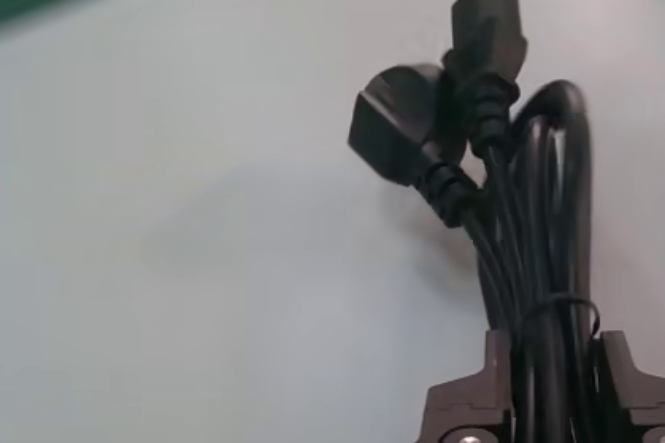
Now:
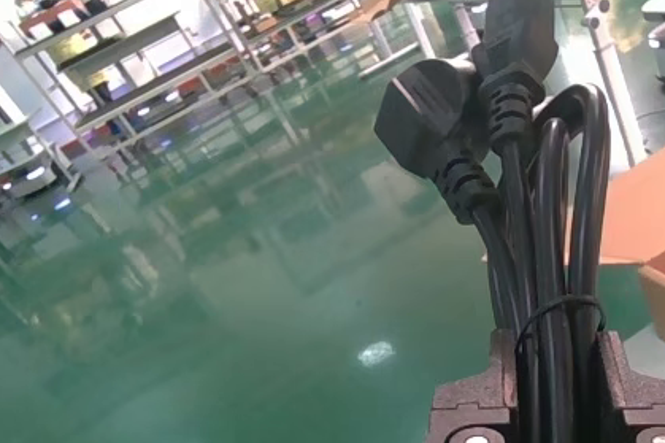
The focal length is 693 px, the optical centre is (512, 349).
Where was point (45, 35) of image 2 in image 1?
out of view
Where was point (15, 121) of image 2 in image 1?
out of view
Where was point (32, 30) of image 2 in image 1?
out of view
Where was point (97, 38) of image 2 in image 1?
out of view
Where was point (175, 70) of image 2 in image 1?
out of view
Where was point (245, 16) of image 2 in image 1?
out of view
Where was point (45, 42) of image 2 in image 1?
out of view
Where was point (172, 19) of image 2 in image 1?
out of view
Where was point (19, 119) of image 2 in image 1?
out of view
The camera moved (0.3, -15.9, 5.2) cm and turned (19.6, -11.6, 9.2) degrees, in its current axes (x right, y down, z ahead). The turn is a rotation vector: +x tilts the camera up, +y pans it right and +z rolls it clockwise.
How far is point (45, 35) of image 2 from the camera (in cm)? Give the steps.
Match in image 1: out of view, so can't triangulate
Depth ≈ 430.9 cm
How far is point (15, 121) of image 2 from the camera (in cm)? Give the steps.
Match in image 1: out of view, so can't triangulate
Depth ≈ 441.6 cm
